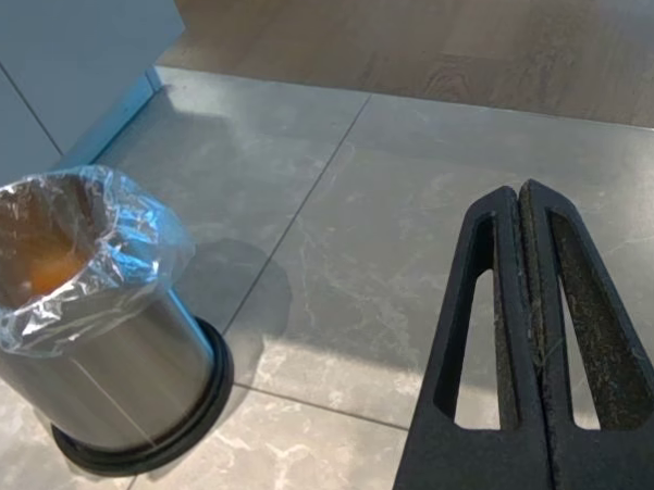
* **the trash bin at (74, 322) depth value:** 68.0 centimeters
* **the point at (54, 402) depth value:** 78.1 centimeters
* **the point at (318, 112) depth value:** 123.2 centimeters
